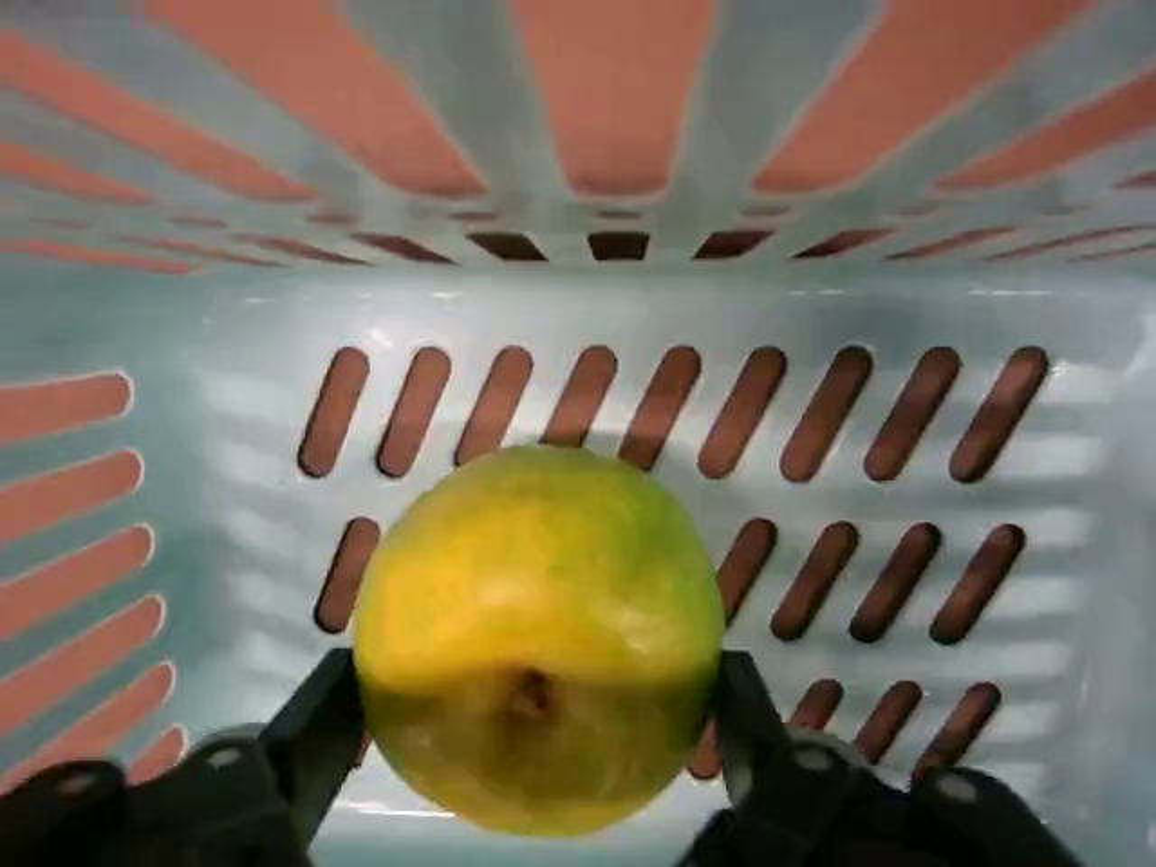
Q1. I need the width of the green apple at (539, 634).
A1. Approximately 7.0 cm

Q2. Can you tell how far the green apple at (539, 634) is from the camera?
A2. Approximately 12.0 cm

